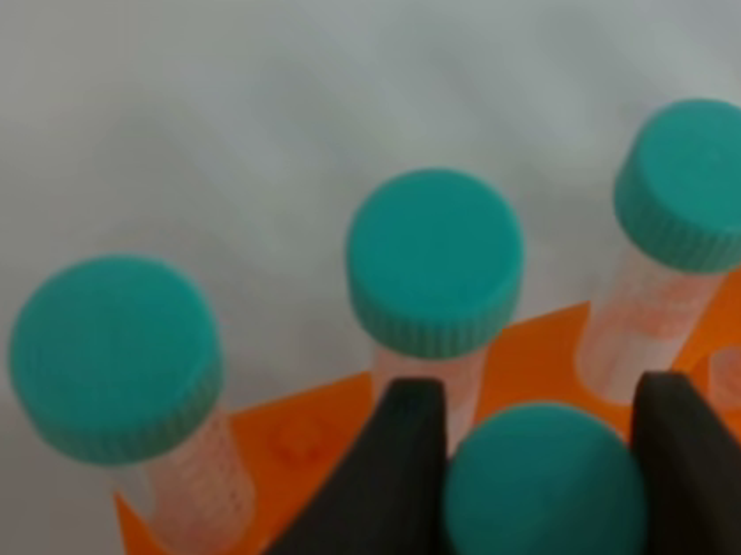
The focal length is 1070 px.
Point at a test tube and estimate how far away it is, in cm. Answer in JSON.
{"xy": [542, 515], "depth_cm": 10.0}
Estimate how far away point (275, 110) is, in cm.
29.0
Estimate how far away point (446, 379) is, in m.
0.145
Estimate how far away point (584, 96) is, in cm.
30.4
